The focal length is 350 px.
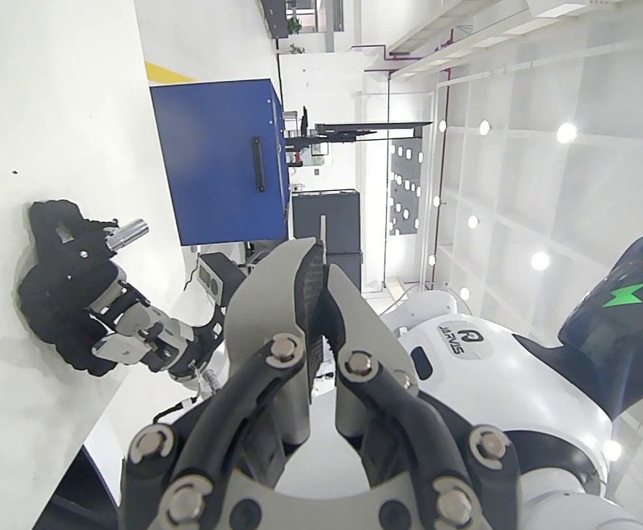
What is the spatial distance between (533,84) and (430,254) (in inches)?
131.86

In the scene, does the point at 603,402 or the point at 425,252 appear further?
the point at 425,252

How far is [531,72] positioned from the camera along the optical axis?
4.959 m

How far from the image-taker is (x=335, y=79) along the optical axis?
663.2cm

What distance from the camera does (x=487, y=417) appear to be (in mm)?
388

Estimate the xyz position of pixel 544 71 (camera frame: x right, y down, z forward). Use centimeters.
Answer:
(313.4, -272.6, 475.4)

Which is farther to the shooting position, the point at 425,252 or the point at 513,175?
the point at 425,252

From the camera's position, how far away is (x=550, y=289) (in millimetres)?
4771

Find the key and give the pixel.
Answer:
(323, 224)

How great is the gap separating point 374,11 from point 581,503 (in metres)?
7.638

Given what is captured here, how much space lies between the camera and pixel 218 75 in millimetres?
3481

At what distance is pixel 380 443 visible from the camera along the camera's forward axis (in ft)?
0.266

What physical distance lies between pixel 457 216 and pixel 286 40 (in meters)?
4.536

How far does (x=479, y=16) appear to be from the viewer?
18.254 ft

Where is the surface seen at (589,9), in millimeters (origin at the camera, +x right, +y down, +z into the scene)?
(3257, -3122, 3975)

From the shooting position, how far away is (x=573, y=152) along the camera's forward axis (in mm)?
4370

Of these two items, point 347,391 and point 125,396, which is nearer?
point 347,391

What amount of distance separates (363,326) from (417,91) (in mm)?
7873
